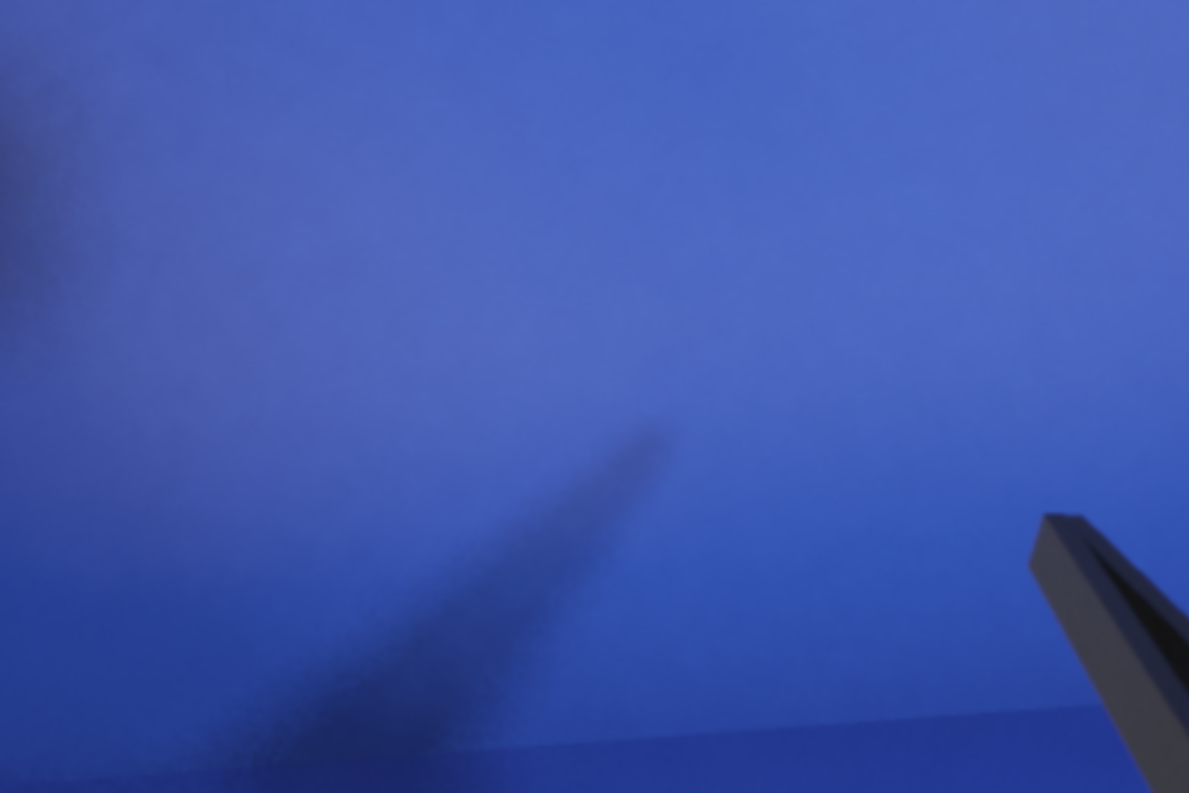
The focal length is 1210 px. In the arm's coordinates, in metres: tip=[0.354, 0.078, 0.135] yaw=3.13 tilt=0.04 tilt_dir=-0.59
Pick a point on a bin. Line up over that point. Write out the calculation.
Bin: pixel (481, 210)
Where the gripper would land: (472, 256)
Error right in the image ≈ 0.001 m
Error up in the image ≈ 0.006 m
Image right, in the arm's axes = (cos(yaw), sin(yaw)) = (cos(3.13), sin(3.13)) = (-1.000, 0.012)
Image up, in the arm's axes = (-sin(yaw), cos(yaw)) = (-0.012, -1.000)
Move = error right × image right + error up × image up = 0.001 × (-1.000, 0.012) + 0.006 × (-0.012, -1.000) = (-0.001, -0.006) m
Target = tip + move = (0.354, 0.078) + (-0.001, -0.006) = (0.353, 0.072) m
Distance to move = √((-0.001)² + (-0.006)²) = 0.006 m
Lined up already (within 0.02 m)? 0.006 < 0.02, so yes
